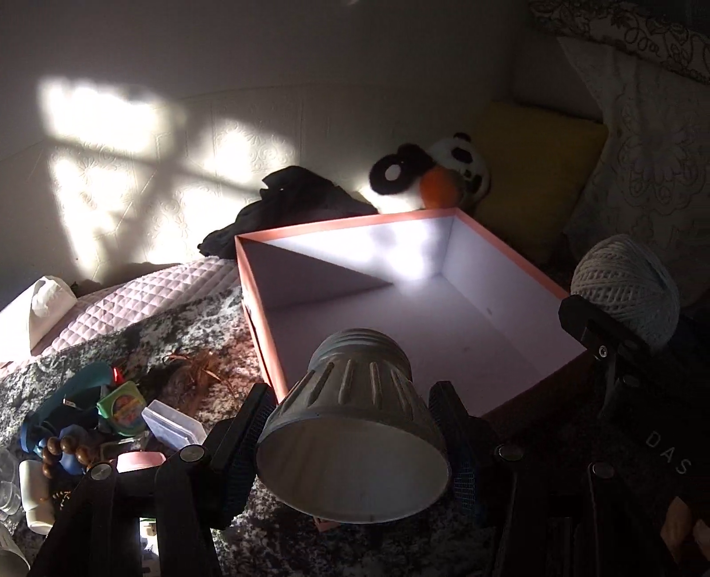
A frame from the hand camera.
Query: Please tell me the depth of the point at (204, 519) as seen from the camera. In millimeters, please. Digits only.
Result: 56
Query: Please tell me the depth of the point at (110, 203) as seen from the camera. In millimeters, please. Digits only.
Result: 482
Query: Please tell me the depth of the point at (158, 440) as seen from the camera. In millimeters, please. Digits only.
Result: 281
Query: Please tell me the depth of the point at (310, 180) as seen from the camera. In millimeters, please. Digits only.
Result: 647
